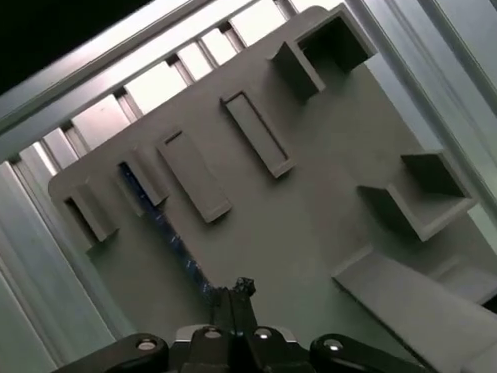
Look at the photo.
Guess how far the grey holder block at [179, 152] is from the lens. Give it in millimetres. Roughly is fine. -> About 234 mm.
Find the true width of the grey holder block at [179, 152]. Give it in millimetres. Roughly is fine. -> It's about 19 mm across.
How long is the grey holder block at [179, 152] physically? Give it in millimetres. Roughly is fine. -> Roughly 56 mm.
